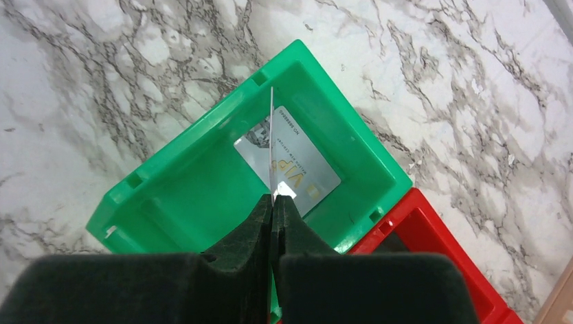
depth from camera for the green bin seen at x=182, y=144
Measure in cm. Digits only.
16.4
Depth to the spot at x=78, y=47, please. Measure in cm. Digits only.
22.3
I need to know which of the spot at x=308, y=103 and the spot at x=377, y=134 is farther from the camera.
spot at x=377, y=134
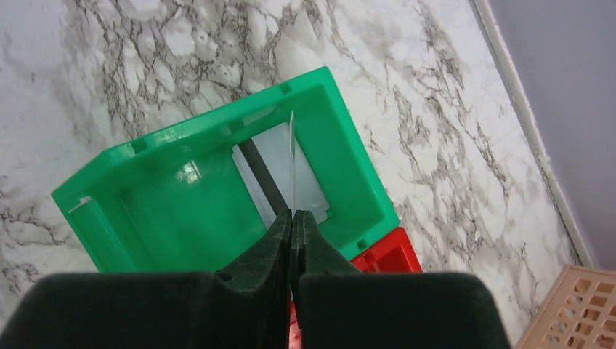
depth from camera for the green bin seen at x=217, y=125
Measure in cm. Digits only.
17.6
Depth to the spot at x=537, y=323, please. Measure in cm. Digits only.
37.1
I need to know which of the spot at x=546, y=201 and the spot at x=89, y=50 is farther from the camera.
spot at x=546, y=201
